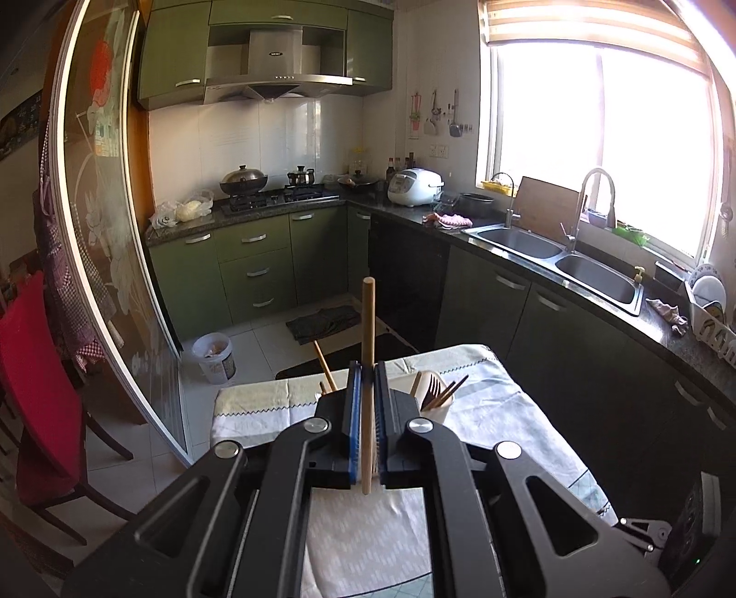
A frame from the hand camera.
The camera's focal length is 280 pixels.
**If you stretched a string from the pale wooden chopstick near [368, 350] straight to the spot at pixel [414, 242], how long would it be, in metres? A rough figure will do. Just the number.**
1.3

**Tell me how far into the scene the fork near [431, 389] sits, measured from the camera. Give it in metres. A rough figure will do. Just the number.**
0.3

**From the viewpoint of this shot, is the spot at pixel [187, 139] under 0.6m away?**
no

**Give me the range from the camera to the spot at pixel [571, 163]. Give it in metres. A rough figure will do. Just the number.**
1.1

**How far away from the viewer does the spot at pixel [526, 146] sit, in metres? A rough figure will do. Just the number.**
1.3

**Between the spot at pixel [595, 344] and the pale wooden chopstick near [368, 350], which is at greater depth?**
spot at pixel [595, 344]

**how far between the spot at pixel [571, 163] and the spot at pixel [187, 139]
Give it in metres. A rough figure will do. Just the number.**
2.4

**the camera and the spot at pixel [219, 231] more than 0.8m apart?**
yes

